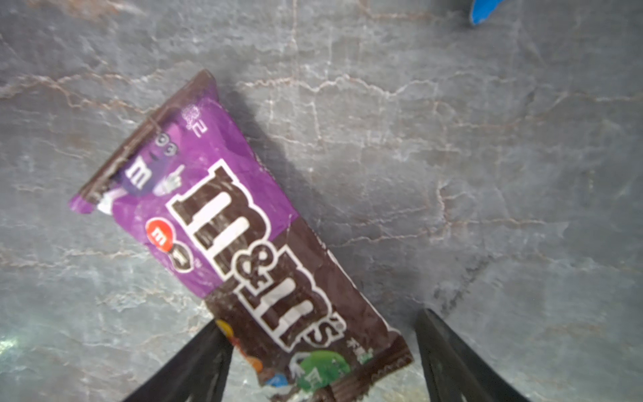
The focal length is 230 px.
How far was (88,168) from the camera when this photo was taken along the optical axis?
9.5cm

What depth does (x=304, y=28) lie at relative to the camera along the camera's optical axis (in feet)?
0.261

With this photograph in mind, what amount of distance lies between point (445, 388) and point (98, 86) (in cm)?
16.6

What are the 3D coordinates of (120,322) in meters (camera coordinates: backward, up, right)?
(-0.109, -0.058, -0.099)

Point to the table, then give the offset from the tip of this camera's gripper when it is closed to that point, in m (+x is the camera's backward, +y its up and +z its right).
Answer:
(487, 174), offset (0.010, 0.057, 0.061)

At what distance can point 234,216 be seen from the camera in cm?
7.3

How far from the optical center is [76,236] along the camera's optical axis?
0.102 metres

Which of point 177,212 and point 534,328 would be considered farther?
point 534,328

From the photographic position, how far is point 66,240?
4.04 inches

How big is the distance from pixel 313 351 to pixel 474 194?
8.1cm

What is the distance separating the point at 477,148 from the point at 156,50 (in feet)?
0.406

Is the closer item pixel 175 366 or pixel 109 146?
pixel 175 366

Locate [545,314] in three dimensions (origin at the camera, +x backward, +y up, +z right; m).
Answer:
(-0.092, -0.046, 0.090)

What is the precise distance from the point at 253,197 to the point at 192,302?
66mm

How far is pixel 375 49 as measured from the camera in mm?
79

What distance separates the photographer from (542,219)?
8.5 cm

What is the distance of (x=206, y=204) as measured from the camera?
0.072 m
